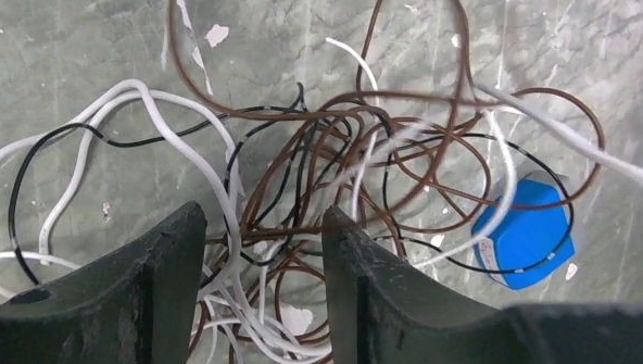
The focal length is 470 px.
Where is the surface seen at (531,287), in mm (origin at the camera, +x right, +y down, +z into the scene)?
(116, 58, 274)

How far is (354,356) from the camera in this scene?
0.093 m

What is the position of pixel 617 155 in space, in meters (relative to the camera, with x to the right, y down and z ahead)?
(0.171, -0.016, 0.286)

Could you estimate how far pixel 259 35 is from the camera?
0.563 feet

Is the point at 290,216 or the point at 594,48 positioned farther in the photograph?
the point at 594,48

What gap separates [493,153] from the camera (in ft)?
0.788

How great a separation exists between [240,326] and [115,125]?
0.310 feet

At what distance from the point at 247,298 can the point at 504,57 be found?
16.4 cm

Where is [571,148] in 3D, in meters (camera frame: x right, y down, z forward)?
(0.135, -0.019, 0.264)

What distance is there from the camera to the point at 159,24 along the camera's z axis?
154 mm

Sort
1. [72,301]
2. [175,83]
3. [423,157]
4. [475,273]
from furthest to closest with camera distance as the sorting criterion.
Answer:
1. [475,273]
2. [423,157]
3. [175,83]
4. [72,301]

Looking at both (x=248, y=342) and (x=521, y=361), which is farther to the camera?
(x=248, y=342)

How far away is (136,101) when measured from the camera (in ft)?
0.514

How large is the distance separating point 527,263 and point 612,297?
0.117 meters

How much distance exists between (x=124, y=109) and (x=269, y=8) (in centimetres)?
6.5

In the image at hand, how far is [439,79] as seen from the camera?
8.45 inches

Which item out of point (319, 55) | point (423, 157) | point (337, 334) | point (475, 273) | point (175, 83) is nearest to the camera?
point (337, 334)

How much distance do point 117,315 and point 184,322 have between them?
0.052m

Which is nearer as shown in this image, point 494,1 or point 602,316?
point 602,316

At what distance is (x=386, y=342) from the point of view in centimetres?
6.7

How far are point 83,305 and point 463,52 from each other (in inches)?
7.70

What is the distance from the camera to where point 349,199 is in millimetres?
204

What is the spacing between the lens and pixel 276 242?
192mm
